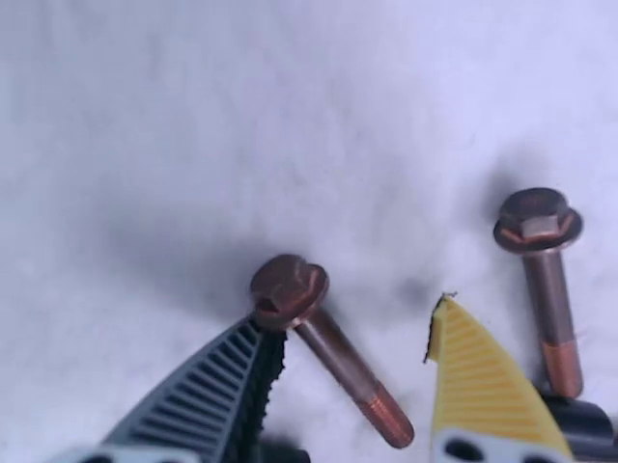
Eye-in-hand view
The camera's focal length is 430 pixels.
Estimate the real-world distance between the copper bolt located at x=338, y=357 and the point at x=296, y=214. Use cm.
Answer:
4.1 cm
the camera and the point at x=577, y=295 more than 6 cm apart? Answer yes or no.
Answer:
yes
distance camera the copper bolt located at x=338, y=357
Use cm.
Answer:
12.0 cm
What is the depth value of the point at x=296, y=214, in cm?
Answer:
11.9 cm
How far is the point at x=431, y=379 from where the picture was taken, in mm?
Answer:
142 mm
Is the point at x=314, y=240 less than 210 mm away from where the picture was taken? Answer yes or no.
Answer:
yes
